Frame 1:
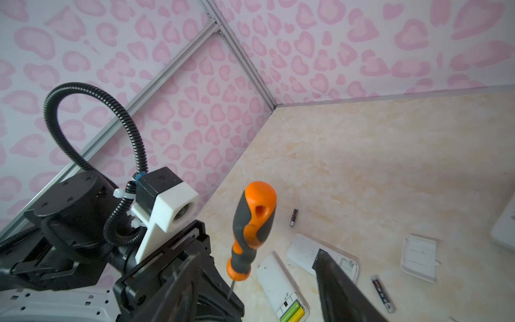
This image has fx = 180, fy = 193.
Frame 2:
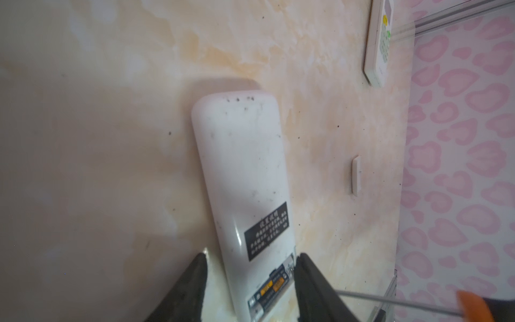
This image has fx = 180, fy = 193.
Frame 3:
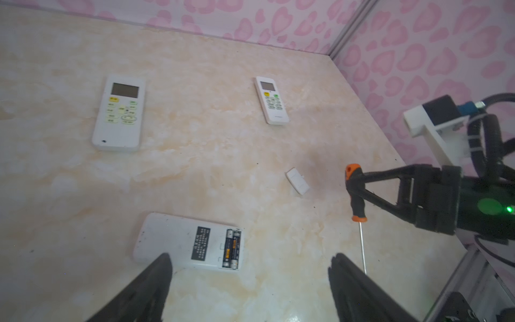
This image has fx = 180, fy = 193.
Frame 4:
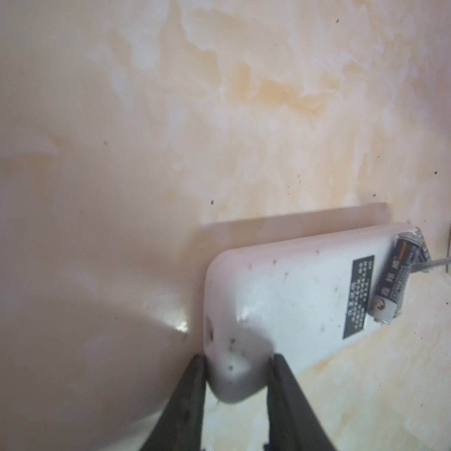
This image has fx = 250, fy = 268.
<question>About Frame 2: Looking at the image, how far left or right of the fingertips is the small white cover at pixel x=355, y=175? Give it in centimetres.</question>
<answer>15 cm right</answer>
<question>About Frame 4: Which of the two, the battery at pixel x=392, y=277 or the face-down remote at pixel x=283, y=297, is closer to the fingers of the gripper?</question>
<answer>the face-down remote</answer>
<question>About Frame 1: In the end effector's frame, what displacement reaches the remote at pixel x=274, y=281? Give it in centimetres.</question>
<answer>4 cm right, 28 cm down and 16 cm forward</answer>
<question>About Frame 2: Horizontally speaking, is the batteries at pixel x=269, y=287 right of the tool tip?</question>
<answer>yes</answer>
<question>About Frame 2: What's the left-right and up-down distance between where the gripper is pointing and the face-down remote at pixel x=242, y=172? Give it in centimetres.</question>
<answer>0 cm left and 4 cm up</answer>
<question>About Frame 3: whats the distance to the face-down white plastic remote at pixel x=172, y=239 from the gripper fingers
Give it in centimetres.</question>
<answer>17 cm</answer>
